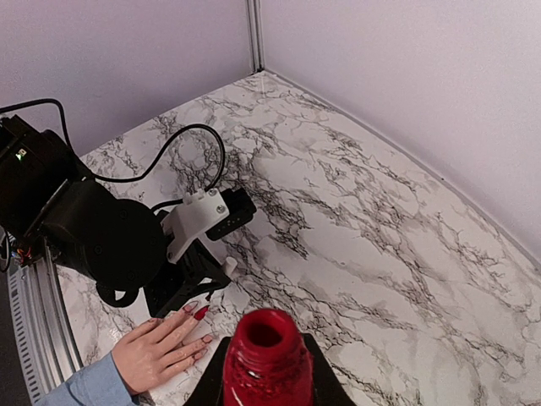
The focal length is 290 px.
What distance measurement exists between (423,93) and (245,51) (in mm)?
584

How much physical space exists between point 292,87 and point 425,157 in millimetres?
403

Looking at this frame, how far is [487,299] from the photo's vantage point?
0.351 m

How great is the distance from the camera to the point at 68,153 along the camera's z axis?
0.199 meters

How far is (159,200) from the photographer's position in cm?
52.9

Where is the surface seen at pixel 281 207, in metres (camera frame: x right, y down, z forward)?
(0.032, 0.012, 0.499)

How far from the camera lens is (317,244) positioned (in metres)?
0.448

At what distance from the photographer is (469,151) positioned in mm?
452

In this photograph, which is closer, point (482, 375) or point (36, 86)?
point (482, 375)

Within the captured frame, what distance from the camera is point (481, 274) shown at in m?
0.379

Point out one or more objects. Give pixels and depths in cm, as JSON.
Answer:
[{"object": "cropped red bottle", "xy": [266, 350], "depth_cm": 4.8}]

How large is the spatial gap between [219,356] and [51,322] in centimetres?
48.3

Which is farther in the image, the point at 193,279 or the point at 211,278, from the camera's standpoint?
the point at 211,278

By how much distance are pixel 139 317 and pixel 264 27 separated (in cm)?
82.0

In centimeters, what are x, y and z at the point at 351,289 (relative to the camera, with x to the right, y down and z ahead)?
(12.7, 12.8, 39.5)

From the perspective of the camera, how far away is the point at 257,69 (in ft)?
2.936

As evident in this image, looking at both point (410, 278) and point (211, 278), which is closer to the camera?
point (211, 278)

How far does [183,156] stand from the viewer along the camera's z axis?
60.8 centimetres
